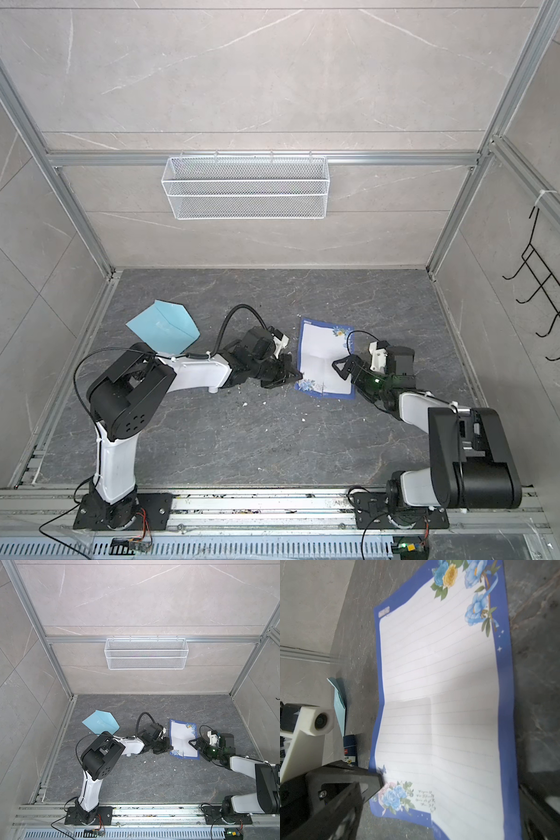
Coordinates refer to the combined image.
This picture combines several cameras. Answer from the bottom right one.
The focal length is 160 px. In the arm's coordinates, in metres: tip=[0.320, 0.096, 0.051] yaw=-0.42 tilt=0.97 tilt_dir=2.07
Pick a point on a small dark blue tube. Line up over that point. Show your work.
Small dark blue tube: pixel (349, 746)
Going straight down, the gripper lands at: (474, 772)
Error right in the picture ≈ -0.348 m
Error up in the picture ≈ -0.036 m (measured in the arm's xy plane; from this camera angle, the point appears above the landing spot)
Picture right, in the arm's axes = (cos(yaw), sin(yaw)) = (cos(-0.42), sin(-0.42)) = (0.913, -0.408)
Picture up, in the arm's axes = (-sin(yaw), cos(yaw)) = (0.408, 0.913)
Move = error right * picture right + error up * picture up = -0.348 * (0.913, -0.408) + (-0.036) * (0.408, 0.913) = (-0.332, 0.109) m
Goal = tip + move = (0.320, 0.096) + (-0.332, 0.109) = (-0.012, 0.205) m
Distance to move = sqrt((-0.332)^2 + 0.109^2) = 0.349 m
Already lined up (within 0.02 m)? 0.349 >= 0.02, so no
